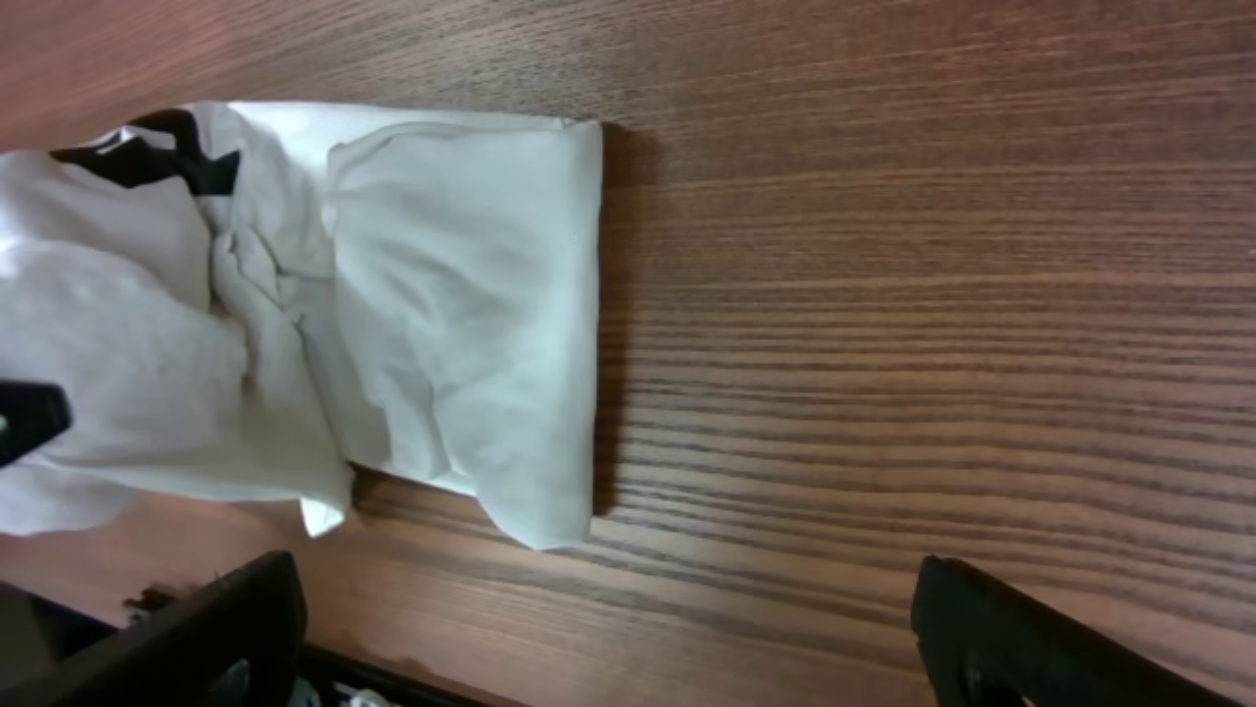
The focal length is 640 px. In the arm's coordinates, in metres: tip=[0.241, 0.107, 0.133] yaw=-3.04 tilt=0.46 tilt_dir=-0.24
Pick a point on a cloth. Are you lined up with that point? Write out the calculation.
Cloth: at (299, 271)
Where the gripper would land: (802, 350)
Gap right in the picture ≈ -0.222 m
Gap up in the picture ≈ 0.015 m
Picture right, in the arm's axes = (cos(yaw), sin(yaw)) = (cos(-3.04), sin(-3.04)) = (-0.995, -0.101)
Picture up, in the arm's axes = (-sin(yaw), cos(yaw)) = (0.101, -0.995)
Move = gap right × picture right + gap up × picture up = -0.222 × (-0.995, -0.101) + 0.015 × (0.101, -0.995) = (0.222, 0.007) m
Goal = tip + move = (0.241, 0.107) + (0.222, 0.007) = (0.463, 0.114) m
Distance to move = √(0.222² + 0.007²) = 0.222 m
Lined up (within 0.02 m)? 0.222 ≥ 0.02, so no
